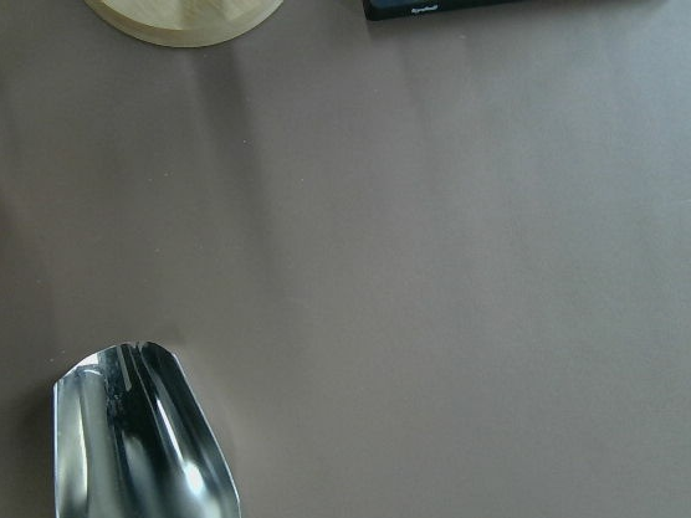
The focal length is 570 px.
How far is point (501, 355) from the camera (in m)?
0.352
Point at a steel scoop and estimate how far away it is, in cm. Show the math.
Position in the image: (148, 514)
Edges: (55, 469), (228, 469)
Apparent span = 228 - 55 = 173 px
Actual span: about 9.4 cm
Distance = focal length * actual span / apparent span = 570 * 9.4 / 173 = 31.0 cm
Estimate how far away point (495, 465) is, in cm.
35.1
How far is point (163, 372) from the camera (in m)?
0.327
